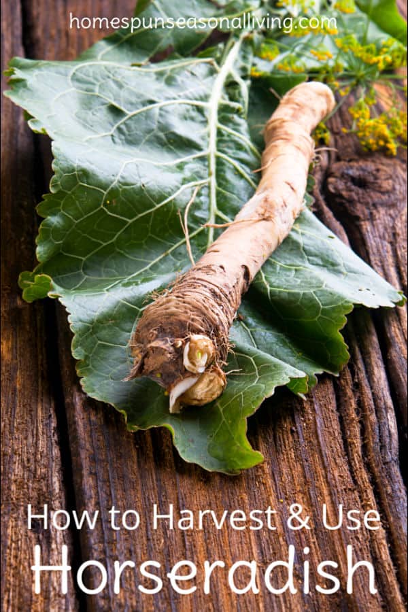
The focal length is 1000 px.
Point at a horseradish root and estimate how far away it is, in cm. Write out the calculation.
Pixel: (230, 262)
Endpoints: (170, 409), (325, 85)
Apparent size = sqrt((325 - 170)^2 + (409 - 85)^2) = 359 px
Real size: about 16.4 cm
Distance from the camera = focal length * real size / apparent size = 1000 * 16.4 / 359 = 45.7 cm
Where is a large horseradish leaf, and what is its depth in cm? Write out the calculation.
Pixel: (144, 236)
Endpoints: (83, 56), (260, 460)
Apparent size = sqrt((260 - 83)^2 + (460 - 56)^2) = 441 px
Real size: about 21.7 cm
Distance from the camera = focal length * real size / apparent size = 1000 * 21.7 / 441 = 49.2 cm
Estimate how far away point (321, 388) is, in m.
0.473
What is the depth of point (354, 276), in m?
0.499
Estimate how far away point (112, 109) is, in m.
0.528
